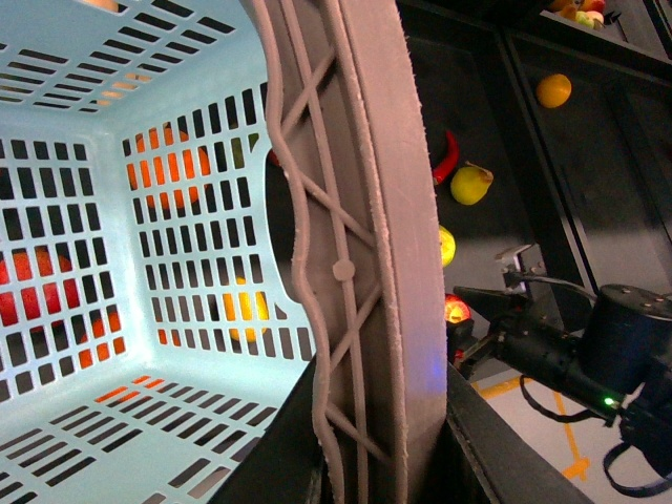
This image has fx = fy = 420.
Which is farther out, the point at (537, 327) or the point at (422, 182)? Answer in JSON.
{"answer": "point at (537, 327)"}
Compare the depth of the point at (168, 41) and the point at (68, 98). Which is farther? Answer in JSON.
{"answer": "point at (68, 98)"}
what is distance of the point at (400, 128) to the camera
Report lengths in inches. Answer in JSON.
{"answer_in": 2.7}
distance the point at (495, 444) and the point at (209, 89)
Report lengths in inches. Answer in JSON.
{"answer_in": 11.0}
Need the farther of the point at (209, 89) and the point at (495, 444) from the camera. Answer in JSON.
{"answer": "point at (209, 89)"}
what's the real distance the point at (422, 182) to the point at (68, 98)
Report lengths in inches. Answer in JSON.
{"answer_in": 11.9}
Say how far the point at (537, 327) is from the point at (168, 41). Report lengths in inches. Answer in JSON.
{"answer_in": 14.7}
